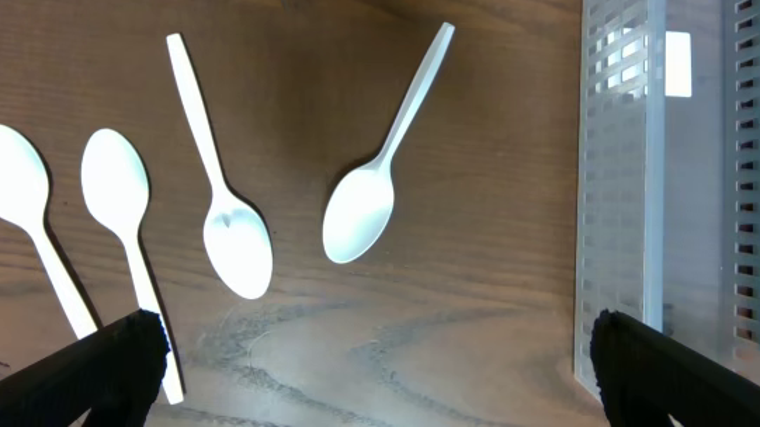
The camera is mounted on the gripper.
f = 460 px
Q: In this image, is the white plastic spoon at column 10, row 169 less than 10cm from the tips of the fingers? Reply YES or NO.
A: NO.
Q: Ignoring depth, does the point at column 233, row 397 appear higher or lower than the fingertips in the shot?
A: Lower.
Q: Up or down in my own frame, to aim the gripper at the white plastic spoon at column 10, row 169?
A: Down.
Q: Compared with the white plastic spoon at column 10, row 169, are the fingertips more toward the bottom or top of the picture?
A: Bottom.
